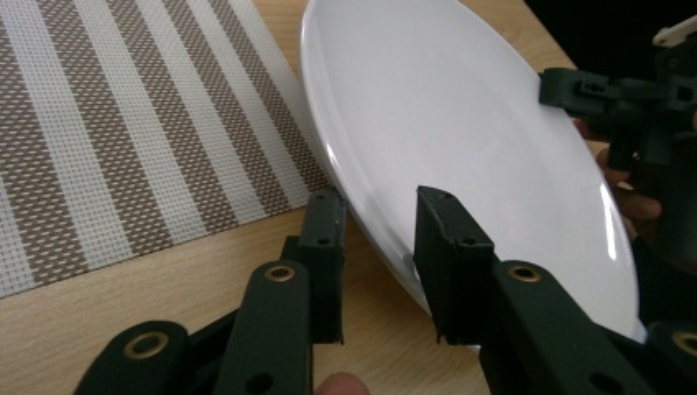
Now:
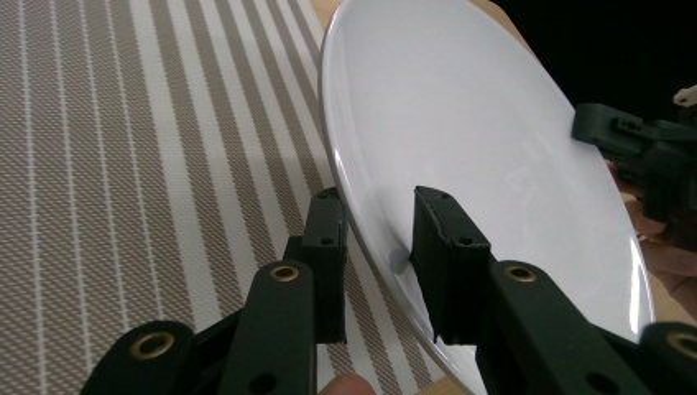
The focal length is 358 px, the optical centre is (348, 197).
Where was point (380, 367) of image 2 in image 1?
[203, 185]
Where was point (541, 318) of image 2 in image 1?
on the gripper
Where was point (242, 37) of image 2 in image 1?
out of view
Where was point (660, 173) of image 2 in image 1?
moved
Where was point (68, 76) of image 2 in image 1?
out of view
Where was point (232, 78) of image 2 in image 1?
out of view
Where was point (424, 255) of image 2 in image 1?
on the gripper
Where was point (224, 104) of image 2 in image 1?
out of view
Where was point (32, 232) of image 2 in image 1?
out of view
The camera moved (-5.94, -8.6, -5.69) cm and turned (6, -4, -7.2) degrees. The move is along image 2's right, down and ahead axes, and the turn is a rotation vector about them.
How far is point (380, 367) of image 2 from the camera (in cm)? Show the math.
Same point in image 1: (203, 185)
Lens distortion: small
Corrected for the turn = (203, 185) rotated by (-6, 4, 7.2) degrees = (232, 206)
Disparity in y = 206 − 367 = -161 px
Pixels from centre = 206 − 197 = 9 px
Depth = (focal length × move down − pixels from centre × move ahead) / disparity = (358 × (-8.6) − 9 × (-5.69)) / (-161) = (-3078.8 − (-51.21)) / (-161) = -3027.59 / (-161) = 18.8 cm
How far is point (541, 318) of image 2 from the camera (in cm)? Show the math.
Same point in image 1: it moves with the camera, so can't triangulate
Estimated depth ≈ 5.6 cm
